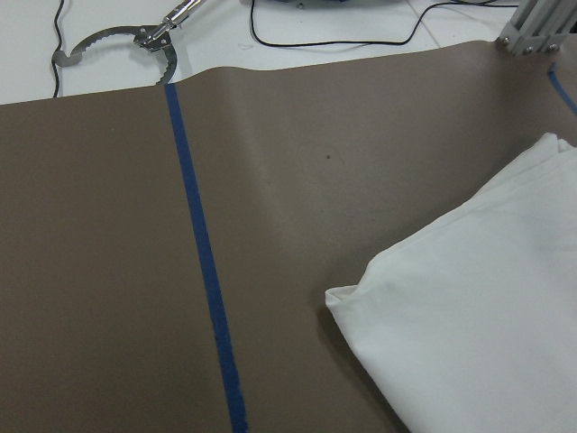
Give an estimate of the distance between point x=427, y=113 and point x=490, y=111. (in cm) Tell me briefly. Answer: The estimated distance from point x=490, y=111 to point x=427, y=113 is 6.8 centimeters.
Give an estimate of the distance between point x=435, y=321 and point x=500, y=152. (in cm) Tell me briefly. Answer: The estimated distance from point x=500, y=152 to point x=435, y=321 is 18.9 centimeters.
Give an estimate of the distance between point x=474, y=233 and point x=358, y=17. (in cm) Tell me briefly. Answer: The estimated distance from point x=358, y=17 to point x=474, y=233 is 45.4 centimeters.
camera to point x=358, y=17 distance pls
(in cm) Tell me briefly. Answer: In this image, the depth of point x=358, y=17 is roughly 65.5 centimeters.
